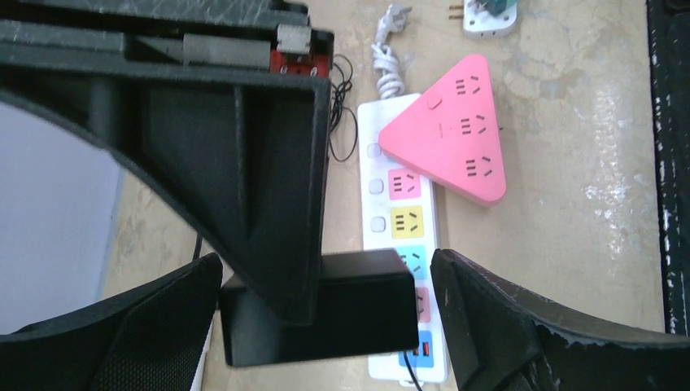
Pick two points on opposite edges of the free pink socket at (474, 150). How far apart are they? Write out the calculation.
Real size ~ 12.2 cm
Endpoints: (424, 93), (505, 186)
Size in the image = sqrt((505 - 424)**2 + (186 - 93)**2) = 123 px
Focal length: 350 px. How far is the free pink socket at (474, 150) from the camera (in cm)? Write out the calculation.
Distance = focal length * real size / size in the image = 350 * 12.2 / 123 = 34.7 cm
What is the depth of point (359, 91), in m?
0.450
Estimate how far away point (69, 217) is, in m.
0.523
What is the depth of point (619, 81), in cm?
35.2
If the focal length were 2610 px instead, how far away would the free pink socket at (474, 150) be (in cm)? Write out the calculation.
Distance = focal length * real size / size in the image = 2610 * 12.2 / 123 = 258.9 cm
